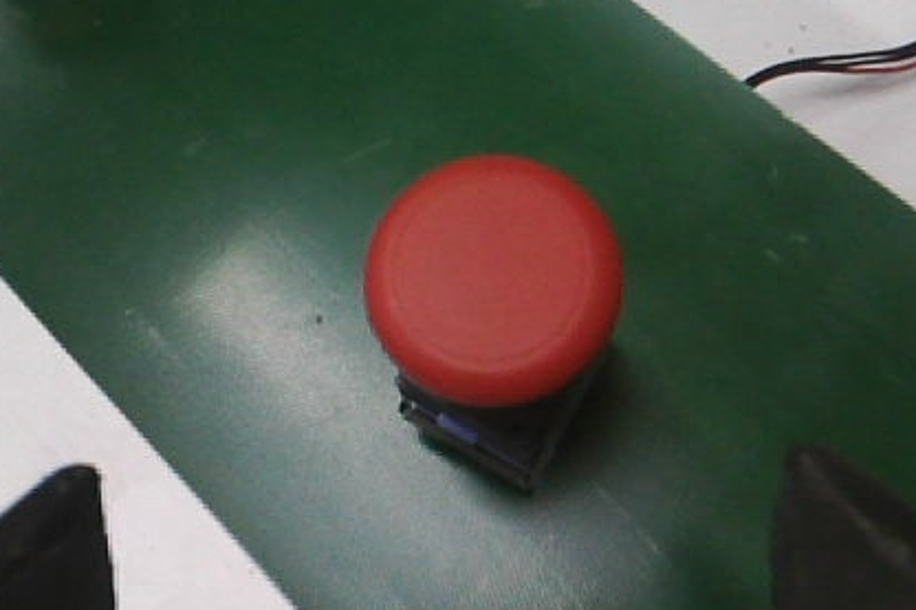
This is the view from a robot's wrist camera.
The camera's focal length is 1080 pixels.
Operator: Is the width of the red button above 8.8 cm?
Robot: Nope.
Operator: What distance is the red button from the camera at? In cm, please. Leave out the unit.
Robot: 16.9
